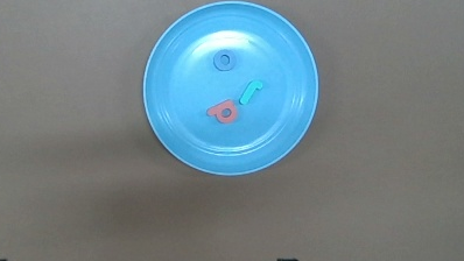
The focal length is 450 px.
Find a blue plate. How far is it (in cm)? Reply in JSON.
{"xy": [230, 80], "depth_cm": 52.6}
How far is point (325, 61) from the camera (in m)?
0.531
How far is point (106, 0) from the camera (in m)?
0.516
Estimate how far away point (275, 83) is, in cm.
52.6
